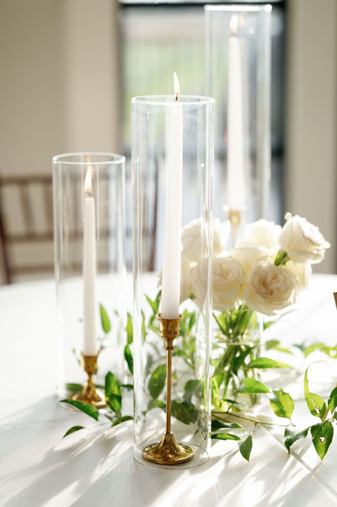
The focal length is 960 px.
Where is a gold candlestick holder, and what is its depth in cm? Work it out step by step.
Pixel: (167, 440)
Endpoints: (167, 464), (170, 319)
Apparent span = sqrt((170 - 167)^2 + (464 - 319)^2) = 145 px
Actual span: about 16.0 cm
Distance from the camera = focal length * actual span / apparent span = 960 * 16.0 / 145 = 105.9 cm
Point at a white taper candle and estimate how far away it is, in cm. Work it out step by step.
Pixel: (172, 210)
Endpoints: (171, 318), (175, 72)
Apparent span = sqrt((175 - 171)^2 + (318 - 72)^2) = 246 px
Actual span: about 26.3 cm
Distance from the camera = focal length * actual span / apparent span = 960 * 26.3 / 246 = 102.6 cm
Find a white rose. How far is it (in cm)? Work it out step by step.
Pixel: (269, 288)
Endpoints: (245, 298), (295, 278)
Apparent span = sqrt((295 - 245)^2 + (298 - 278)^2) = 54 px
Actual span: about 6.5 cm
Distance from the camera = focal length * actual span / apparent span = 960 * 6.5 / 54 = 115.6 cm
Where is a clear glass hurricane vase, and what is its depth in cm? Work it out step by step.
Pixel: (152, 268)
Endpoints: (172, 98), (172, 465)
Apparent span = 465 - 98 = 367 px
Actual span: about 40.9 cm
Distance from the camera = focal length * actual span / apparent span = 960 * 40.9 / 367 = 107.0 cm
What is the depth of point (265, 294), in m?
1.133
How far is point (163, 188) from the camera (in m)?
1.044
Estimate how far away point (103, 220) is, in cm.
127.6
